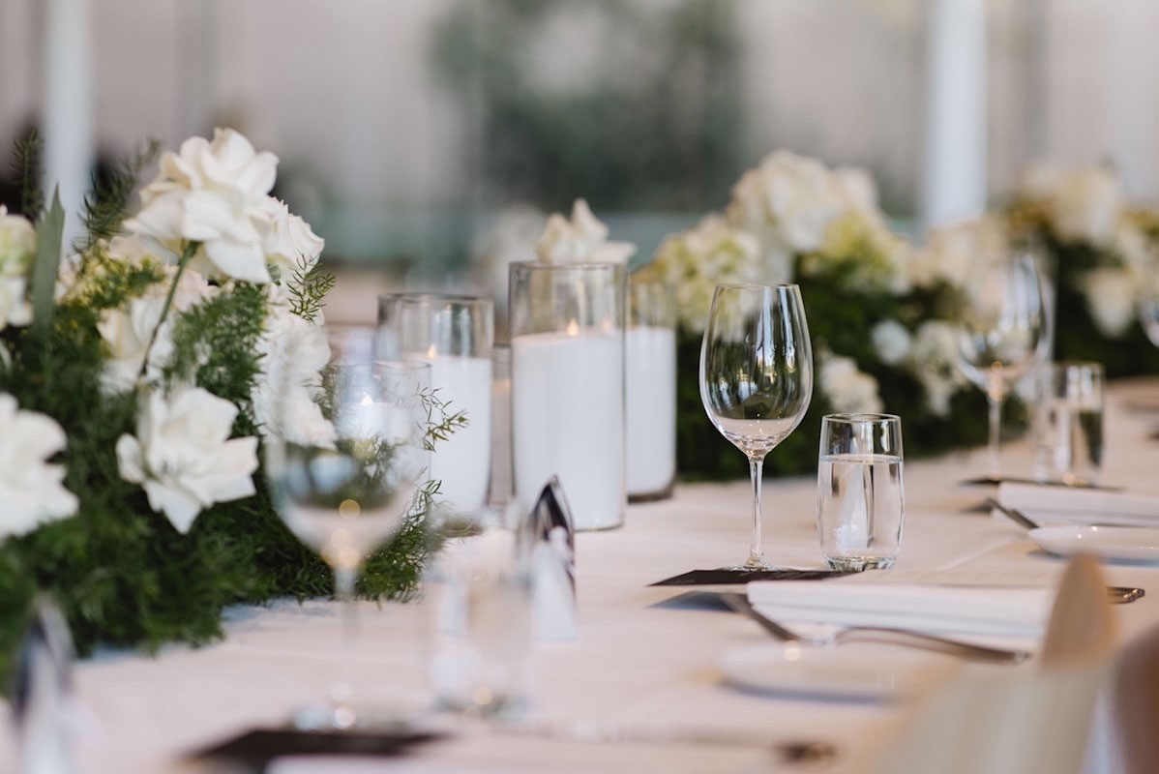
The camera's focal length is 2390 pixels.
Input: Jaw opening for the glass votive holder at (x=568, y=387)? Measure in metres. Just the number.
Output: 0.09
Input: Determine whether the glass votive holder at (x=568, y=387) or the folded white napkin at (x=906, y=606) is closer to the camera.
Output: folded white napkin
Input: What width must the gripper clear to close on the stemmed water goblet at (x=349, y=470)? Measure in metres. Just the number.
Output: 0.09
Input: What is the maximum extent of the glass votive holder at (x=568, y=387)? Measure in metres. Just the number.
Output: 0.23
